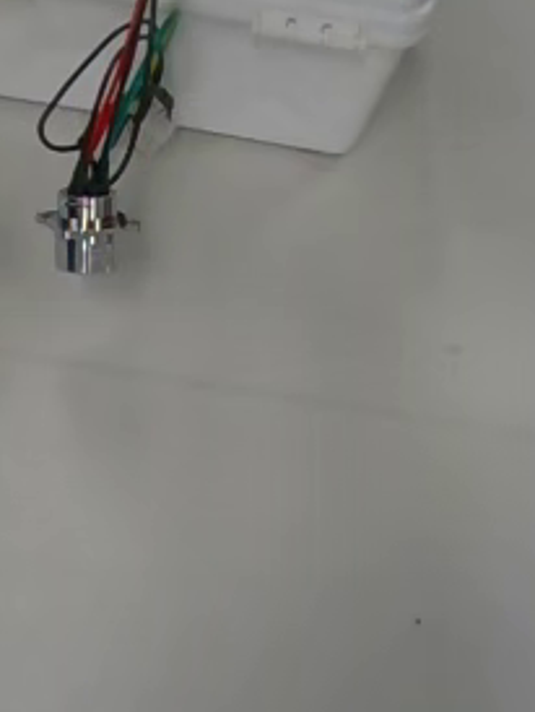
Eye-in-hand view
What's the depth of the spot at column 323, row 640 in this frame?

38.8 cm.

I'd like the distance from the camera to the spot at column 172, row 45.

43.3 cm.

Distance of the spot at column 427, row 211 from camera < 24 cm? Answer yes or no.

No.

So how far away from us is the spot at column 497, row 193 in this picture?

52.5 cm.

